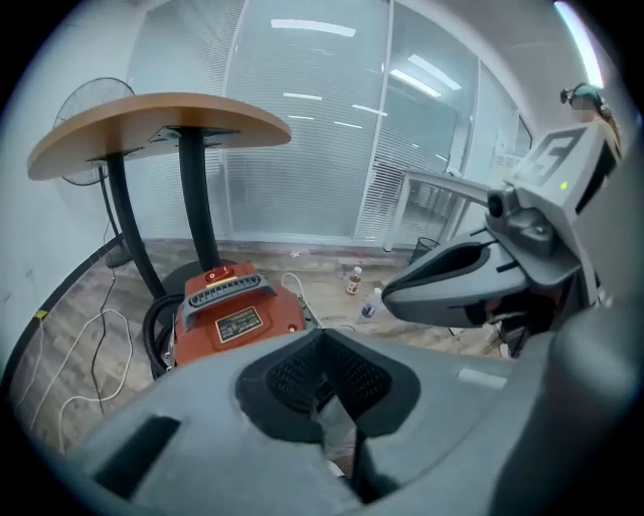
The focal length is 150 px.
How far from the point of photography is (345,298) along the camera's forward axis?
832 millimetres

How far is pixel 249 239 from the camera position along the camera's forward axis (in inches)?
48.15

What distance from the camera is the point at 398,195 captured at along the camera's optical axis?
1188 millimetres

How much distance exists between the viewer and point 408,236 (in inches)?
56.34

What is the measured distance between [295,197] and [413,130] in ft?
3.60

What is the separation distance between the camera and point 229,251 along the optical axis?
1.07 m

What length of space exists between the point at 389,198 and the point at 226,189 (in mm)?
1320

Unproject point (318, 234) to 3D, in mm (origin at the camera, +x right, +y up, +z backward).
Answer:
(-32, 179, -1312)

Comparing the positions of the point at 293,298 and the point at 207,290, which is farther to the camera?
the point at 293,298

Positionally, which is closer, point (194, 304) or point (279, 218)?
point (194, 304)

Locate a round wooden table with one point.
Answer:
(161, 117)

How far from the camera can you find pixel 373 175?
108.1 cm

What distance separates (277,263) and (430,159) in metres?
1.54

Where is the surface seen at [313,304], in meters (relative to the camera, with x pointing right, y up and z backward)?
(-0.045, -0.262, -0.769)

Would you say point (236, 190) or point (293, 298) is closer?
point (293, 298)

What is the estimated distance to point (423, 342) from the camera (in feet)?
2.03

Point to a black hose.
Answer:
(155, 342)

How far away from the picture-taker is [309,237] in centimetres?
130.3

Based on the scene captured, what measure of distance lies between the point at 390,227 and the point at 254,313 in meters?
1.39
